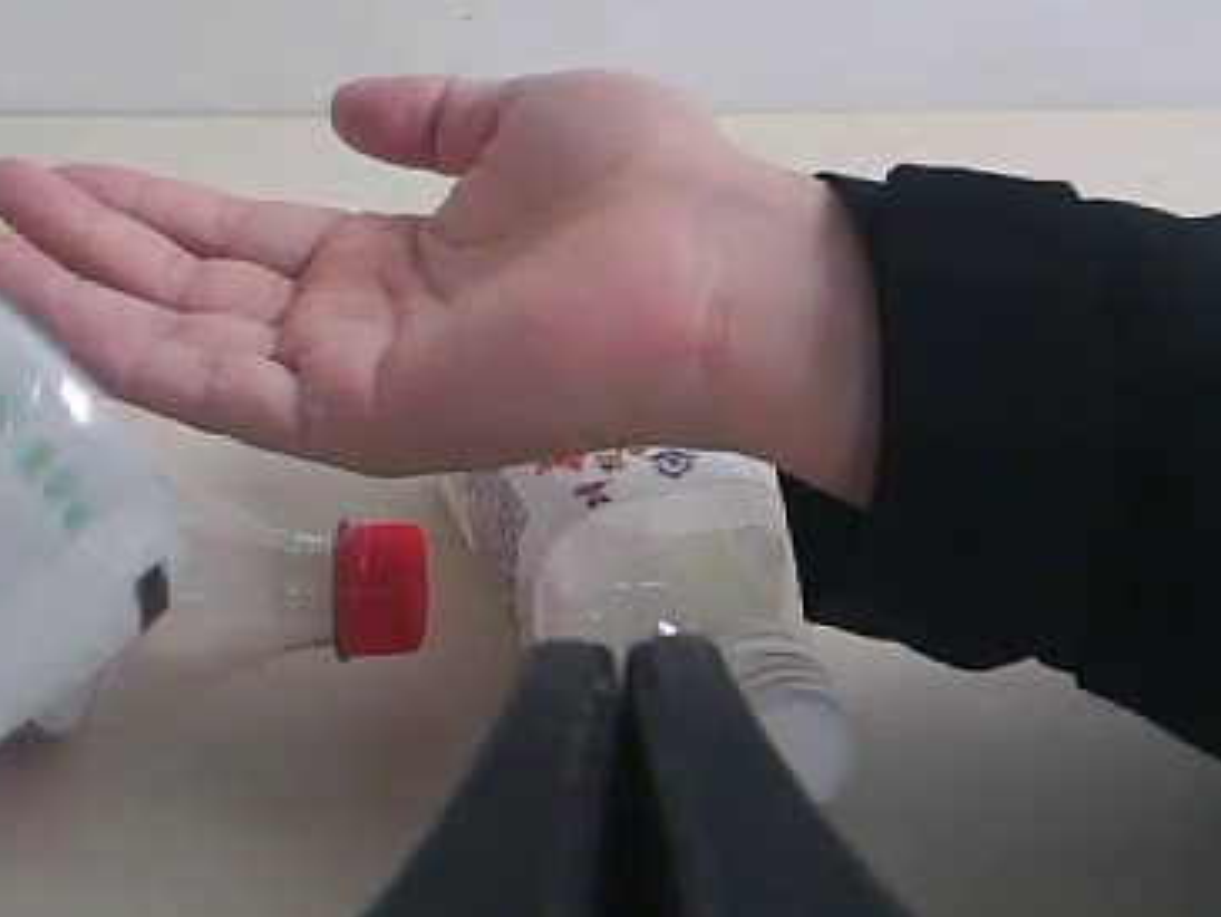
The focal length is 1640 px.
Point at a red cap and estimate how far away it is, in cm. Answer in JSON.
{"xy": [376, 590], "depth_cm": 36.1}
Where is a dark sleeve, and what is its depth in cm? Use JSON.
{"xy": [1209, 470], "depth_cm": 25.3}
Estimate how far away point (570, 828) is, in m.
0.09
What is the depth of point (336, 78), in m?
0.69
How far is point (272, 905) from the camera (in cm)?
35.3
